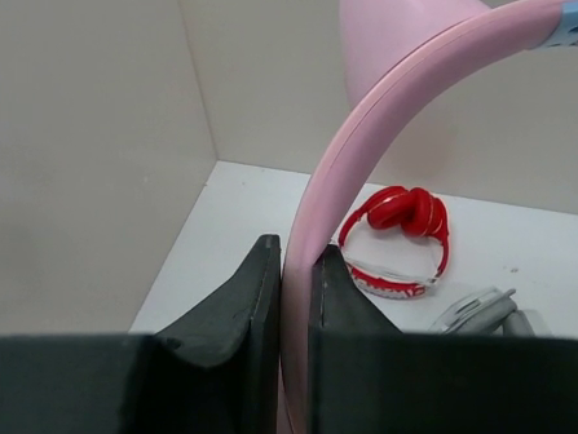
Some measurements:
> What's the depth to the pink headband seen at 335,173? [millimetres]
122
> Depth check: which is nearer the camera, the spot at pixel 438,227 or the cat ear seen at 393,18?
cat ear seen at 393,18
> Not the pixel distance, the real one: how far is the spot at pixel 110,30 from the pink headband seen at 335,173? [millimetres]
594
